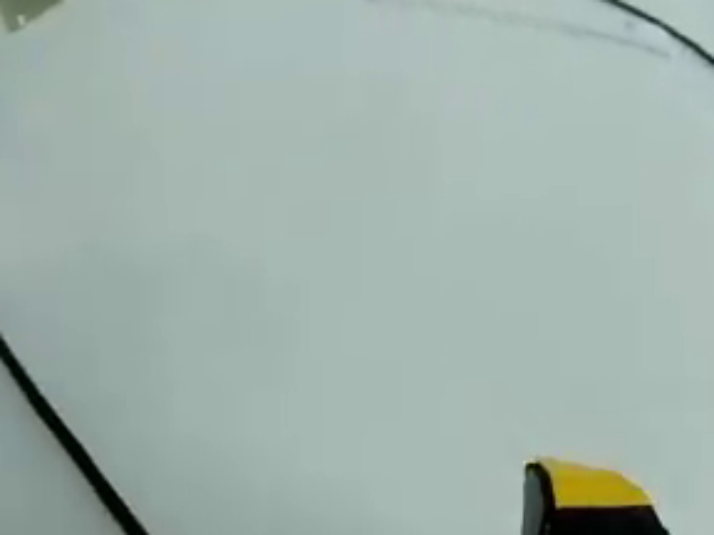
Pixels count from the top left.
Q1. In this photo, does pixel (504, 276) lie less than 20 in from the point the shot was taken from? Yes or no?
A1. yes

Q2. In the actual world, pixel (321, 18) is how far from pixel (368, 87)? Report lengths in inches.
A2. roughly 5.5 in

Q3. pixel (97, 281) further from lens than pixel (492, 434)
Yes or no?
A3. yes

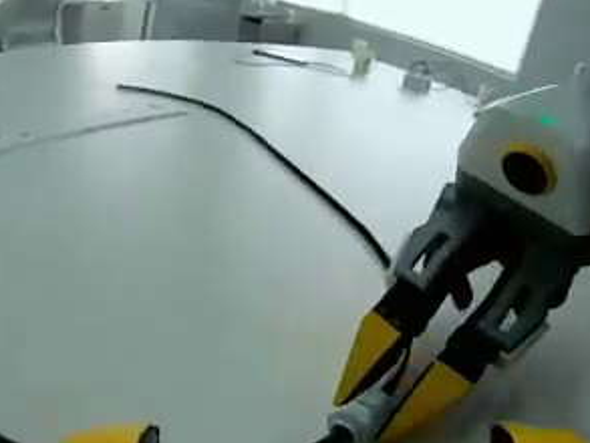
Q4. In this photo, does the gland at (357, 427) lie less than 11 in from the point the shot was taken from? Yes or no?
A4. yes

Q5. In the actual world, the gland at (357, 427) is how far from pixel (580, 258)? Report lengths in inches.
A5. roughly 5.6 in

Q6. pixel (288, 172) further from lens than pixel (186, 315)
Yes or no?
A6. yes

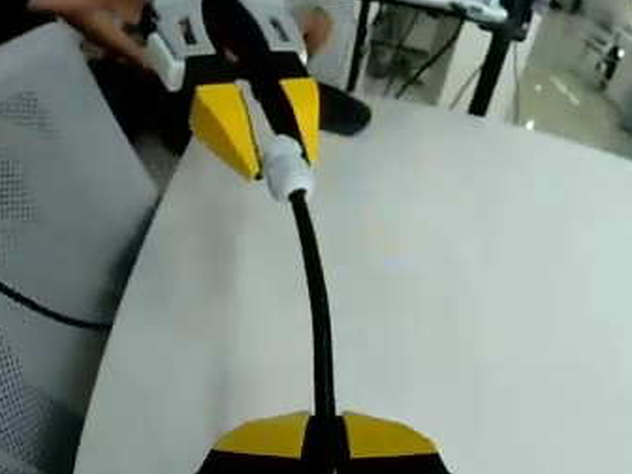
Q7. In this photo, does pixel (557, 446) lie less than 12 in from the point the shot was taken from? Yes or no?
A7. yes

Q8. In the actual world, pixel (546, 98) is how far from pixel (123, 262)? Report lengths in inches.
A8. roughly 128.6 in

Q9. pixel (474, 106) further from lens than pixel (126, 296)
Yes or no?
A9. yes

